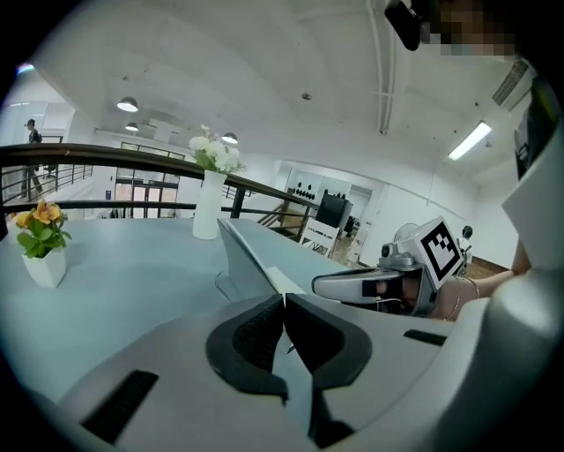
<question>Can you measure point (272, 256) to point (374, 201)? (Unit: metres) Roughly is fine. Return JSON.</question>
<answer>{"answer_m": 4.8}</answer>
<question>Camera distance of point (295, 288)? (Unit: metres) Roughly is fine. Return JSON.</question>
<answer>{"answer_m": 0.3}</answer>
<question>What depth would a depth sensor at the camera report for point (346, 141)? (Unit: metres) Roughly is fine. Return JSON.</question>
<answer>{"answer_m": 3.1}</answer>
<question>If you stretched a string from point (376, 246) straight to point (345, 149), how long would it be? (Unit: metres) Roughly is fine. Return JSON.</question>
<answer>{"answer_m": 2.7}</answer>
